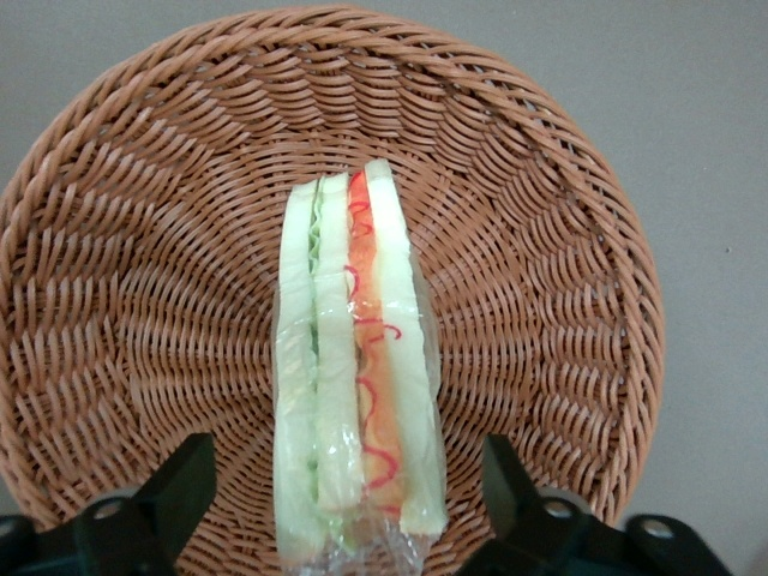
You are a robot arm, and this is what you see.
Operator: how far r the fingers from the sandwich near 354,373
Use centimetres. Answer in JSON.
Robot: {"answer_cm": 3.5}
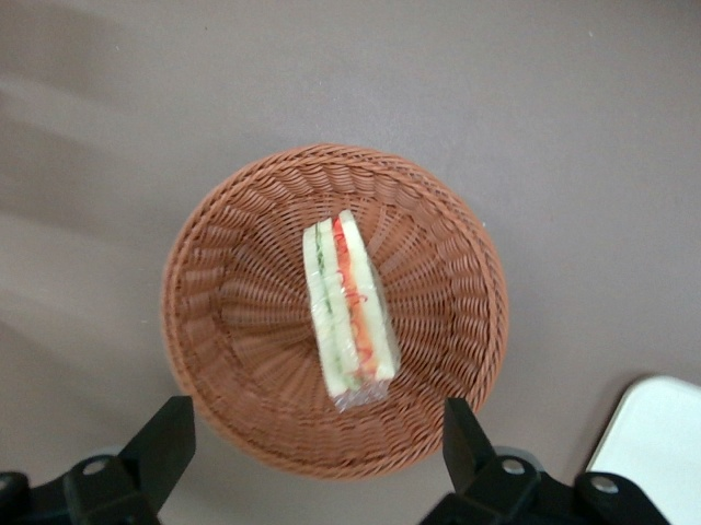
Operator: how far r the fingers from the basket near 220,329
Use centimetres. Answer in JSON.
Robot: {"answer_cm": 26.5}
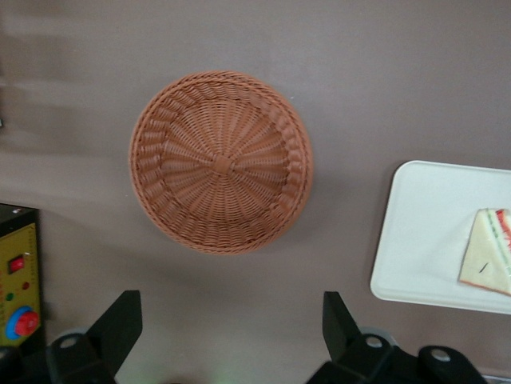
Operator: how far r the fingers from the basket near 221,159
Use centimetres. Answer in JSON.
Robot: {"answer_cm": 38.5}
